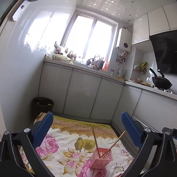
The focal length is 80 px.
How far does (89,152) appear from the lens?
0.370 meters

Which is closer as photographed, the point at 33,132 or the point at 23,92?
the point at 33,132

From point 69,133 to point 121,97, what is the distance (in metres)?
1.003

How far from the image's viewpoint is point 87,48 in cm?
166.3

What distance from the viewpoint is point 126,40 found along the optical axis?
4.883 ft

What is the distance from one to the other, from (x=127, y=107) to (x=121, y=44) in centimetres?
128.2

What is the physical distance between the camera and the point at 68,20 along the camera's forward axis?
128.1cm

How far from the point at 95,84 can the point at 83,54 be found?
874 millimetres

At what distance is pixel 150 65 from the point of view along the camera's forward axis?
4.286 ft

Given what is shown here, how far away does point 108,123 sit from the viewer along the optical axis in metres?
1.331

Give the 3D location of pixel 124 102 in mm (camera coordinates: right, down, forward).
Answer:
(529, 203, 1160)

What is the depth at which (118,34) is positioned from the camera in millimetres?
1588

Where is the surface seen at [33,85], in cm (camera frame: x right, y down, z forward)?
(-61.0, -3.2, 79.0)

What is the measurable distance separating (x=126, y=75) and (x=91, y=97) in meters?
0.969

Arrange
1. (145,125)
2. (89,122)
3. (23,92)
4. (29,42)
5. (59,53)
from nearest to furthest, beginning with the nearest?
(29,42) → (23,92) → (145,125) → (89,122) → (59,53)

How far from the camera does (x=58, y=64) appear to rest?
0.986 meters

